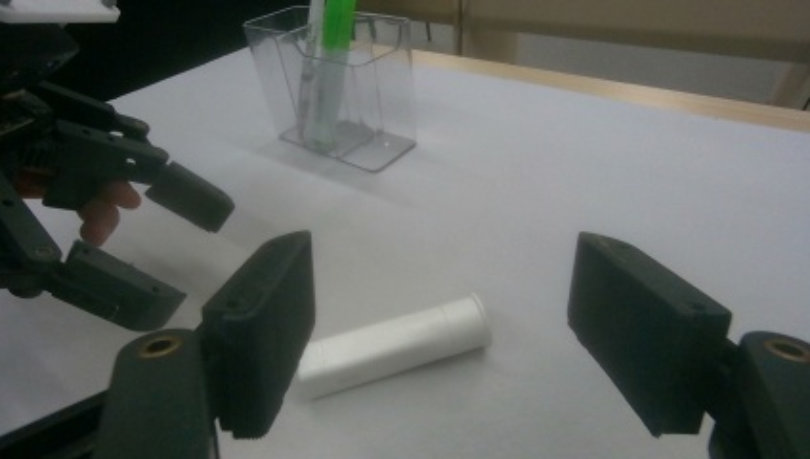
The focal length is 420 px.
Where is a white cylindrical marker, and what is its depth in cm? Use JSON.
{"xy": [369, 352], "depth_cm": 18.6}
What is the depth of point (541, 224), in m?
0.273
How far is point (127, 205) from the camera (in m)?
0.220
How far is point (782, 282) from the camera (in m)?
0.223
